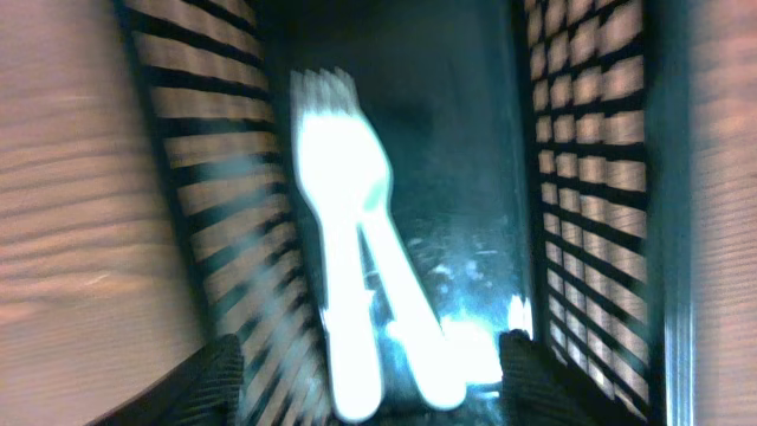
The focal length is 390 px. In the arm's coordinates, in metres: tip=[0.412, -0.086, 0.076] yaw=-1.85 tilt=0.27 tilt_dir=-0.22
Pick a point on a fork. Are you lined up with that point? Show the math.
Fork: pixel (337, 178)
Going straight down, the gripper lands at: (382, 252)
Error right in the image ≈ -0.020 m
Error up in the image ≈ 0.035 m
Image right, in the arm's axes = (cos(yaw), sin(yaw)) = (cos(-1.85), sin(-1.85)) = (-0.276, -0.961)
Image up, in the arm's axes = (-sin(yaw), cos(yaw)) = (0.961, -0.276)
Move = error right × image right + error up × image up = -0.020 × (-0.276, -0.961) + 0.035 × (0.961, -0.276) = (0.039, 0.010) m
Goal = tip + move = (0.412, -0.086) + (0.039, 0.010) = (0.451, -0.076) m
Distance to move = √(0.039² + 0.010²) = 0.040 m
Lined up (within 0.02 m)? 0.040 ≥ 0.02, so no
